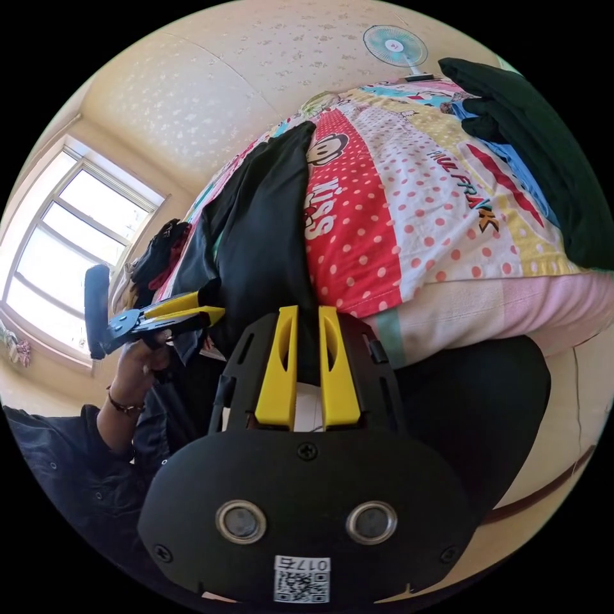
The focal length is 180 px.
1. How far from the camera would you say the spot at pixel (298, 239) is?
0.175m
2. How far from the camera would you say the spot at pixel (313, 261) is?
0.163m
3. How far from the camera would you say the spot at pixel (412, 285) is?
0.111m
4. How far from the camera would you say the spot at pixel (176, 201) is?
1.364m
